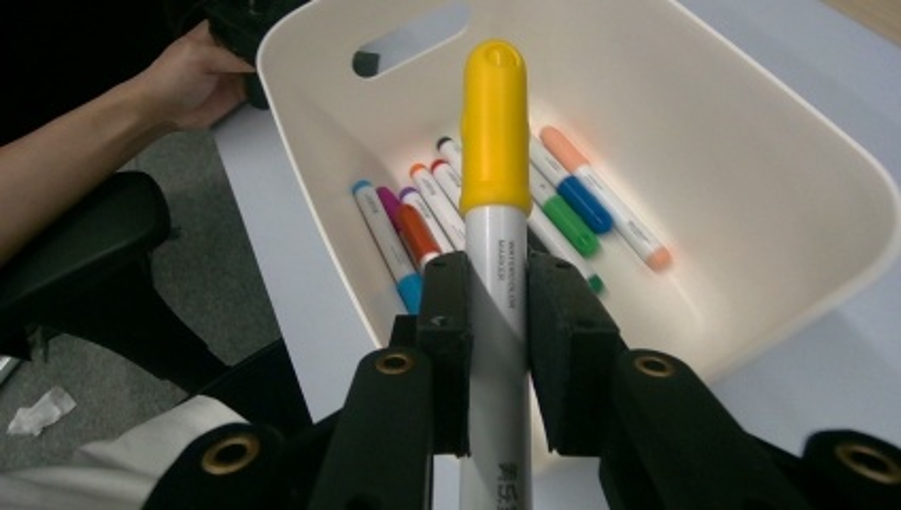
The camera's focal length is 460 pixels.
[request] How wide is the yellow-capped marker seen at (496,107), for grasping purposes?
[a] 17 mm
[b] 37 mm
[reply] a
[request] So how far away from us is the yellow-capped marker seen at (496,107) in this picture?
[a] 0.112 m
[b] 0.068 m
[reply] a
